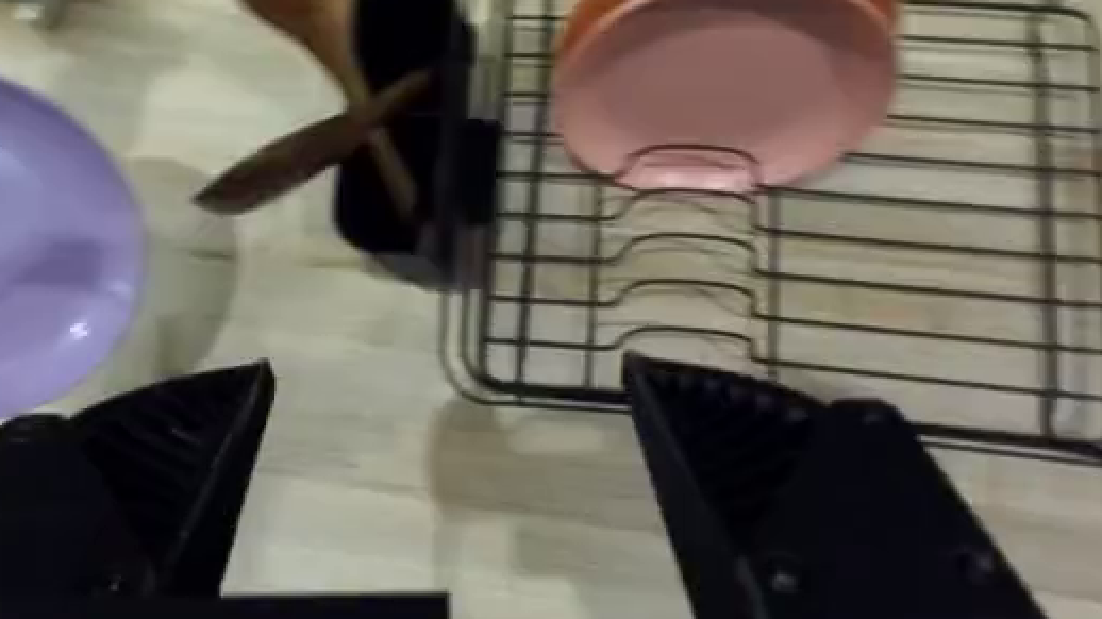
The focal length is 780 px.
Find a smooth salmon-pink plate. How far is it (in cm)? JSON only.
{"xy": [737, 67], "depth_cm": 41.6}
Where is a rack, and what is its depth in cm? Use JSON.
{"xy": [898, 281], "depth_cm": 48.2}
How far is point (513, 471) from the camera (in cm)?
48.1
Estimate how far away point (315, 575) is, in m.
0.481
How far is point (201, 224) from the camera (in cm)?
52.4
